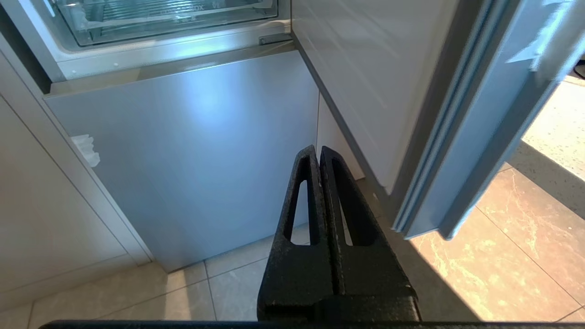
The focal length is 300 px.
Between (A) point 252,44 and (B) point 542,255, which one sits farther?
(B) point 542,255

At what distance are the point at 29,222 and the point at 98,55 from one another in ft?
1.89

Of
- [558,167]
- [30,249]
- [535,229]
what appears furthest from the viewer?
[535,229]

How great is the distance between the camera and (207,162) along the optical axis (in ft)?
2.81

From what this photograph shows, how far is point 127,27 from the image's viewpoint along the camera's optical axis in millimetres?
666

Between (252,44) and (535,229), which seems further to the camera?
(535,229)

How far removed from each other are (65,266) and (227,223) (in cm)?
57.1

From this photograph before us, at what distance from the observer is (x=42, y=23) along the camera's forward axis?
578 mm

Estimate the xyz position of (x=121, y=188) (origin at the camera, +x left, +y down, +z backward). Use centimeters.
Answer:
(46.3, 6.4, -80.2)

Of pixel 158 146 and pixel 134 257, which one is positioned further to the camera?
pixel 134 257

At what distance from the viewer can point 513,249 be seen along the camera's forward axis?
48.01 inches

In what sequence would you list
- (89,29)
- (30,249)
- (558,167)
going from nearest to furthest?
(558,167), (89,29), (30,249)

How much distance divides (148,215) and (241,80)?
1.667 ft

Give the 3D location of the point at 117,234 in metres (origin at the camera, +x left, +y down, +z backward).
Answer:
(0.604, 0.242, -1.021)

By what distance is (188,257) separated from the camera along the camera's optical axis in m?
1.13

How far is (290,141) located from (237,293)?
0.60 meters

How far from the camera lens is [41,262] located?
98.1cm

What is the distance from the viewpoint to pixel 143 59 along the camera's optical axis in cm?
67.7

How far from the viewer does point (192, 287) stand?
1114 millimetres

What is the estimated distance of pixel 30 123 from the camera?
694 millimetres

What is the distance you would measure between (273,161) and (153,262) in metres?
0.67

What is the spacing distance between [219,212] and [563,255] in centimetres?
136.4

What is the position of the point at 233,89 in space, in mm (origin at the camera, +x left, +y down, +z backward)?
(148, -183, -734)
